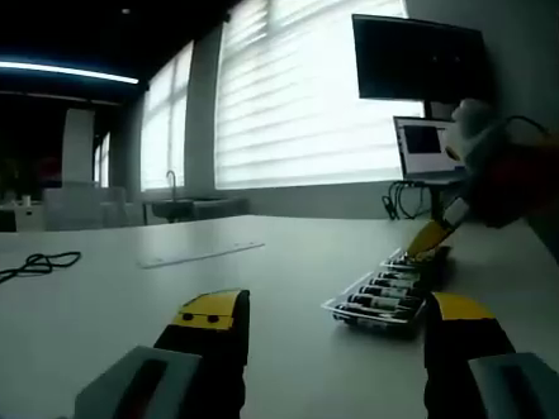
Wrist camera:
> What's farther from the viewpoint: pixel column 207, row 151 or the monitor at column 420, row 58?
pixel column 207, row 151
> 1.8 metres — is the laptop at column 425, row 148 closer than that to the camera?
Yes.
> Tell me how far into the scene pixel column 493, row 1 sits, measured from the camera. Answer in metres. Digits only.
0.676
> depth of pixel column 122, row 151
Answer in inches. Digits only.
172.9
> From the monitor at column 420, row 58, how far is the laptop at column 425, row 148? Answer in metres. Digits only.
0.368
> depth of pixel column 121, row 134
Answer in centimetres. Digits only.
444.5
